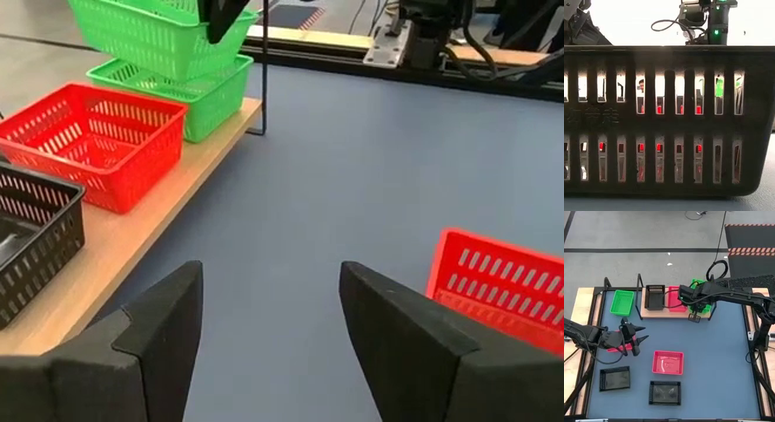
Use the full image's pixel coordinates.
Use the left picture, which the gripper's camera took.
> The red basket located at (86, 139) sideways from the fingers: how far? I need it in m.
It comes to 0.176 metres to the left.
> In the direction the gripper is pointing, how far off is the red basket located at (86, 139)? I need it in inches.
Roughly 12.8 inches.
